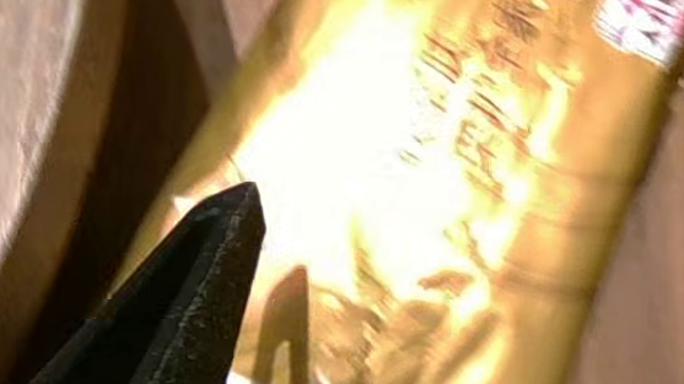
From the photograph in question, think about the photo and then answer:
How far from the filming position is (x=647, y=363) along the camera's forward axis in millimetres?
207

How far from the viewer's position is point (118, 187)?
23.7cm

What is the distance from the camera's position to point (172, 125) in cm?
24.2

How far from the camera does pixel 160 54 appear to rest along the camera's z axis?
250 millimetres

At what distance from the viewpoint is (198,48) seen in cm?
25.1
